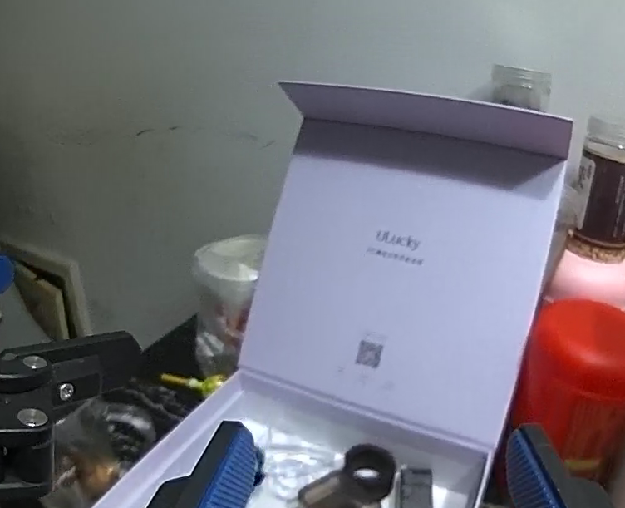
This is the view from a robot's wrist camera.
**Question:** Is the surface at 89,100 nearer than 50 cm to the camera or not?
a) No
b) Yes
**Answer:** a

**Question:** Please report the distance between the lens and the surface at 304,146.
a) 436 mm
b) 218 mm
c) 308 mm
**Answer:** a

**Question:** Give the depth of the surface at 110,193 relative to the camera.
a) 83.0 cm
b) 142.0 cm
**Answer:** a

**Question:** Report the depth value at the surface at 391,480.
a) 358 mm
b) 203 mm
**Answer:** a

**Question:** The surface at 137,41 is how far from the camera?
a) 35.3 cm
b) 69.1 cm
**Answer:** b

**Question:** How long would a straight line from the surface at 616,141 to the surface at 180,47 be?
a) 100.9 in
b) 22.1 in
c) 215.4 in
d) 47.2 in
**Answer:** b

